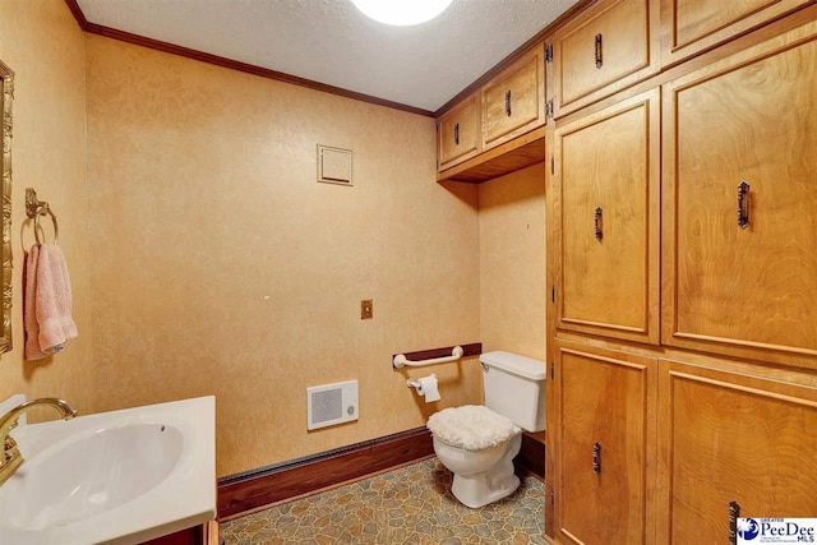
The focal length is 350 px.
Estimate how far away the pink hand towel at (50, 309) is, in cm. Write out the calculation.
Edge pixels: (43, 242), (48, 356)
Real size ≈ 36.4 cm
Size in the image = √((48 - 43)² + (356 - 242)²) = 114 px
Depth = focal length · real size / size in the image = 350 · 36.4 / 114 = 111.8 cm
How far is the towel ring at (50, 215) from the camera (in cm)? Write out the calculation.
Edge pixels: (36, 207), (59, 241)
Real size ≈ 14.1 cm
Size in the image = √((59 - 36)² + (241 - 207)²) = 41 px
Depth = focal length · real size / size in the image = 350 · 14.1 / 41 = 120.4 cm
